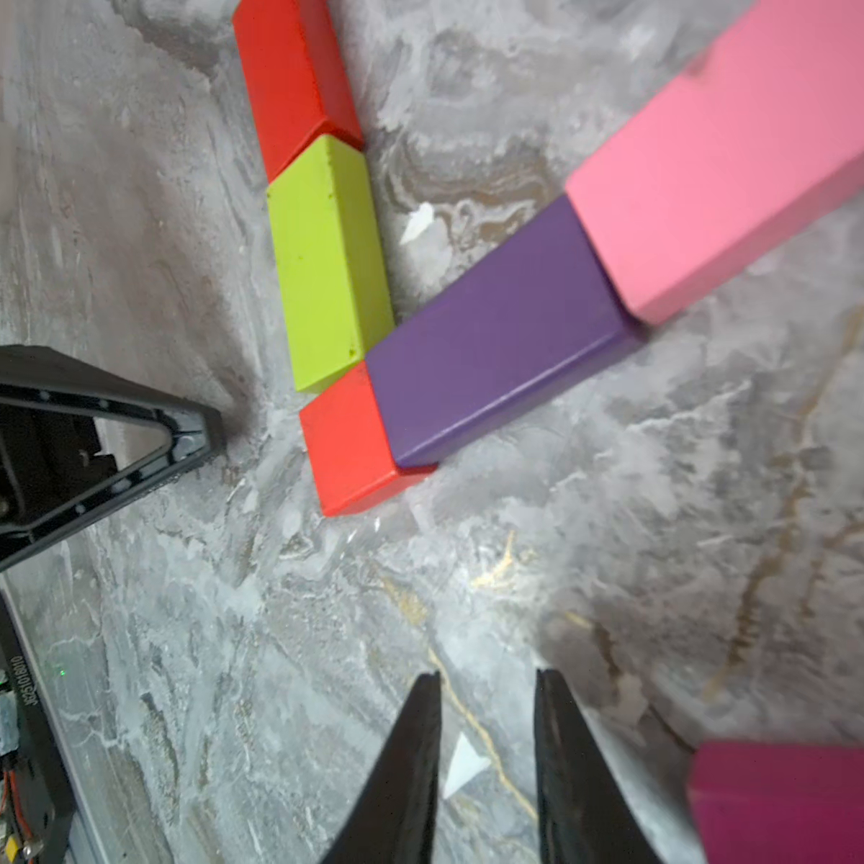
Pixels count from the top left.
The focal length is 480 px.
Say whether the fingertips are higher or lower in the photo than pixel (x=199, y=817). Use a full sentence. The fingertips are higher in the photo.
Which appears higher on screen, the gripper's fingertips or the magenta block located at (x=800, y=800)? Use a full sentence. The gripper's fingertips are higher in the image.
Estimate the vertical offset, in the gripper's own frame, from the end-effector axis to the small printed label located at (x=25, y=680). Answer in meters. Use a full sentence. The TCP, moving up or down in the gripper frame to center on the small printed label located at (x=25, y=680), needs to go 0.197 meters down.
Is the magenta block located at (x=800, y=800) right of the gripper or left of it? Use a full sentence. To bring the tool in line with the magenta block located at (x=800, y=800), nudge it right.
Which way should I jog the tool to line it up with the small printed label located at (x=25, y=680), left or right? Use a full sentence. To grasp the small printed label located at (x=25, y=680), the jaws have to slide left.
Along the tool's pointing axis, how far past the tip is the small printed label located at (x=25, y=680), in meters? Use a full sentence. Only counting the approach direction, the small printed label located at (x=25, y=680) is forward of the fingertip plane by 0.151 meters.
